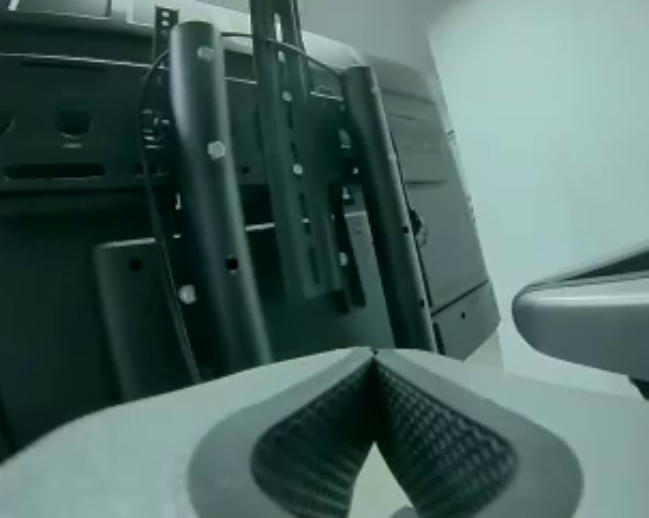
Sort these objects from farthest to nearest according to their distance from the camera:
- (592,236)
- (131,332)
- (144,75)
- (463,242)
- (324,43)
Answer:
1. (592,236)
2. (463,242)
3. (324,43)
4. (131,332)
5. (144,75)

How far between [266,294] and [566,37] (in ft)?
4.745

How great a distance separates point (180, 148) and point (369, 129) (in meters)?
0.224

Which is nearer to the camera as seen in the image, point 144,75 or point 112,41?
point 144,75

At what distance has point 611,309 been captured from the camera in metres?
0.083

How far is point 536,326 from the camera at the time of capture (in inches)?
4.31

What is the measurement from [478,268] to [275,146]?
541mm

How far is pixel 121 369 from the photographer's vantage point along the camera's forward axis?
11.18 inches

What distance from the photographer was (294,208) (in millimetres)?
340

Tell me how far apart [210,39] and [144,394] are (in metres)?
0.333

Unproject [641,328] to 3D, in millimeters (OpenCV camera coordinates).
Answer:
(95, 26, 73)

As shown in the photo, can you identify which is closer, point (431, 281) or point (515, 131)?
point (431, 281)

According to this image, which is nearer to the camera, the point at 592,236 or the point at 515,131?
the point at 592,236

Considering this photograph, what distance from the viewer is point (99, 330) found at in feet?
0.915

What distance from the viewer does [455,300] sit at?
58.9cm

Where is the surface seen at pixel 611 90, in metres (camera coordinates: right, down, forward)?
(1.053, -0.578, 0.806)

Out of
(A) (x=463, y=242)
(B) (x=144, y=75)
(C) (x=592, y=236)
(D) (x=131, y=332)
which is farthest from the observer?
(C) (x=592, y=236)

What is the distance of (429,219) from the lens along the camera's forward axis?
22.35 inches

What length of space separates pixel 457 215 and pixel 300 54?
0.460 metres

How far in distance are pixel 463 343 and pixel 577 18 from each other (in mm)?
1310

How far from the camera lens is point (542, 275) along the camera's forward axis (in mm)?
1282

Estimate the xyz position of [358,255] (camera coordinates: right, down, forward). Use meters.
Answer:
(0.047, -0.004, 0.447)

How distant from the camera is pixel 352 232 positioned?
44.5 centimetres
